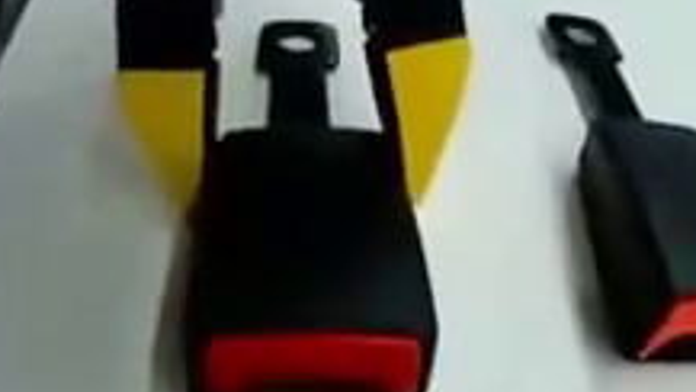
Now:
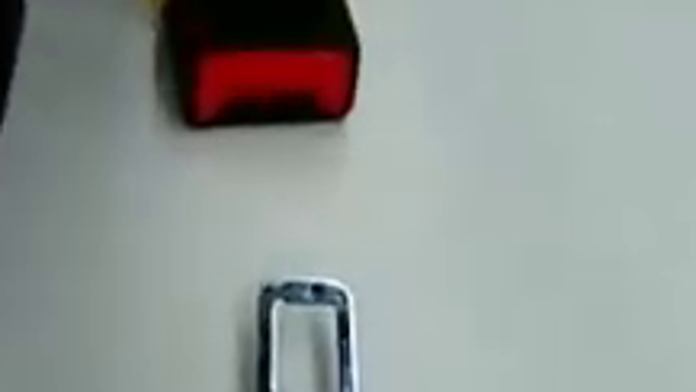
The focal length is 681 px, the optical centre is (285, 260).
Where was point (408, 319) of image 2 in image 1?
out of view
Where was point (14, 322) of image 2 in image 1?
out of view
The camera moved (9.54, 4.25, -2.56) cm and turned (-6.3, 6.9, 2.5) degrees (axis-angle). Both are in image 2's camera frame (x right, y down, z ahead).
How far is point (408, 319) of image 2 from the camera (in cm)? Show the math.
In image 1: out of view, so can't triangulate
Estimated depth ~ 16.6 cm
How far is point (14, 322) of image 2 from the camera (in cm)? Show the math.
In image 1: out of view, so can't triangulate
Estimated depth ~ 15.7 cm
